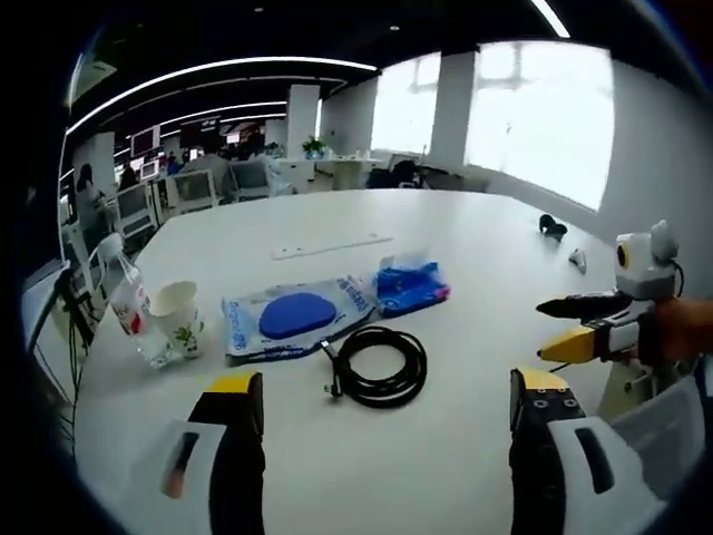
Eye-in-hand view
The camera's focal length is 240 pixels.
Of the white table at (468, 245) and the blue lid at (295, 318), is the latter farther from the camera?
no

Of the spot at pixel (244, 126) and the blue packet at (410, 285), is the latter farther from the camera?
no

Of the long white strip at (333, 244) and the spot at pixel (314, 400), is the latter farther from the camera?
no

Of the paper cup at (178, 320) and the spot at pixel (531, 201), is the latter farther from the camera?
yes

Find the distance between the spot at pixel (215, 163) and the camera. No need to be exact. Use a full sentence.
The distance from the camera to the spot at pixel (215, 163) is 65 inches.

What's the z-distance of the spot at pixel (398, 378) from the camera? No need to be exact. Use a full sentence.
The spot at pixel (398, 378) is at a depth of 10 inches.

